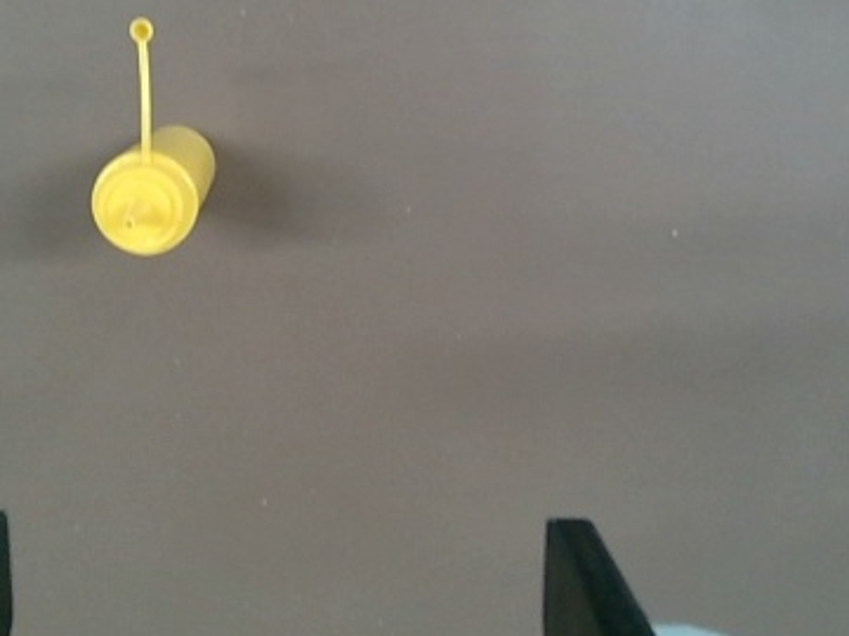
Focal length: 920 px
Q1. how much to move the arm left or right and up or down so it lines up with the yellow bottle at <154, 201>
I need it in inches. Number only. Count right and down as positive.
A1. [-2.8, -1.3]

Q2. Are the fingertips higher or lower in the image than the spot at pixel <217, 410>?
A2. lower

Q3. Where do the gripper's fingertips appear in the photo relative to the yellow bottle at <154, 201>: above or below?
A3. below

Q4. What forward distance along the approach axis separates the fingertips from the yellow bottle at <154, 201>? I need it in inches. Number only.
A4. 9.5

